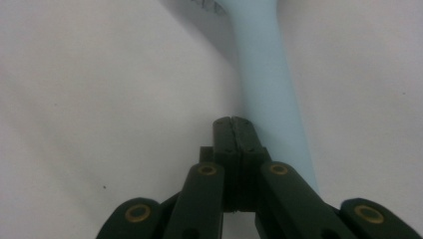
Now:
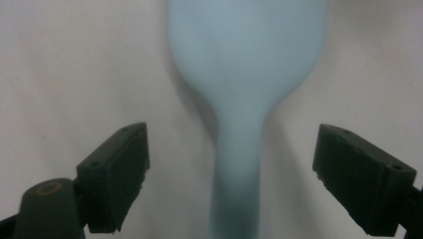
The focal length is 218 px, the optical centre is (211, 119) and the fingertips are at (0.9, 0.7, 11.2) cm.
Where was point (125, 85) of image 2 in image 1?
[126, 30]
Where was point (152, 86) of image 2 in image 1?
[154, 23]
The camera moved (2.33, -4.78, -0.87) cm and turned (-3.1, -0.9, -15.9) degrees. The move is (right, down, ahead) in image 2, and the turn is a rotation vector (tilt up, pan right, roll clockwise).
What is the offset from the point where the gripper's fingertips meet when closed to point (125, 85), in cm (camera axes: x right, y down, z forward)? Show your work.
In image 1: (126, 30)
Lens distortion: small
With the camera's turn undone = (126, 30) rotated by (3.1, 0.9, 15.9) degrees = (157, -4)
Shift in y = -4 − 85 = -89 px
Pixels from centre = -4 − 119 = -123 px
Depth = (focal length × move down − pixels from centre × move ahead) ÷ shift = (218 × (-4.78) − (-123) × (-0.87)) ÷ (-89) = (-1042.04 − 107.01) ÷ (-89) = -1149.05 ÷ (-89) = 12.9 cm
Right of the camera = (x − centre x) × depth ÷ focal length = (125 − 211) × 12.9 ÷ 218 = -5.1 cm
Down from the camera = (y − centre y) × depth ÷ focal length = (85 − 119) × 12.9 ÷ 218 = -2.0 cm
From the fingertips = (right, down, depth) − fingertips = (-5.1, -2.0, 12.9) − (0.9, 0.7, 11.2) = (-6.0, -2.7, 1.7) cm
Would closing now pinch that exact spot? no
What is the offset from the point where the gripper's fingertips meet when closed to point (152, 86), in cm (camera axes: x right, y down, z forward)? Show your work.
In image 1: (154, 23)
Lens distortion: small
With the camera's turn undone = (154, 23) rotated by (3.1, 0.9, 15.9) degrees = (187, -3)
Shift in y = -3 − 86 = -89 px
Pixels from centre = -3 − 119 = -122 px
Depth = (focal length × move down − pixels from centre × move ahead) ÷ shift = (218 × (-4.78) − (-122) × (-0.87)) ÷ (-89) = (-1042.04 − 106.14) ÷ (-89) = -1148.18 ÷ (-89) = 12.9 cm
Right of the camera = (x − centre x) × depth ÷ focal length = (152 − 211) × 12.9 ÷ 218 = -3.5 cm
Down from the camera = (y − centre y) × depth ÷ focal length = (86 − 119) × 12.9 ÷ 218 = -2.0 cm
From the fingertips = (right, down, depth) − fingertips = (-3.5, -2.0, 12.9) − (0.9, 0.7, 11.2) = (-4.4, -2.7, 1.7) cm
Would closing now pinch that exact spot? no
